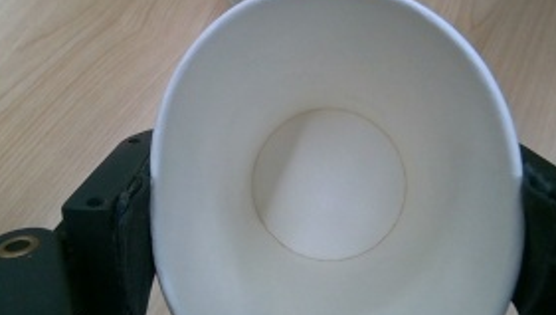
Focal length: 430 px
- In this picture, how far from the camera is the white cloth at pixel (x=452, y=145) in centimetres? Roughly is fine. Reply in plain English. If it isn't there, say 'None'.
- None
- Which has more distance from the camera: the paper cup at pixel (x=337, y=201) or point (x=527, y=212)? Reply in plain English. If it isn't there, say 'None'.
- I'd go with the paper cup at pixel (x=337, y=201).
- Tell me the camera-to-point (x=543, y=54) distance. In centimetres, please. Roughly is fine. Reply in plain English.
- 29 centimetres.
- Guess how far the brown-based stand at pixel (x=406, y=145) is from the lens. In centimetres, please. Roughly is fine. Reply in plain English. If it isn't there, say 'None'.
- None
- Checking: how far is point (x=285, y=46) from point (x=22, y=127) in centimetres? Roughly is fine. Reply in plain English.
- Approximately 19 centimetres.
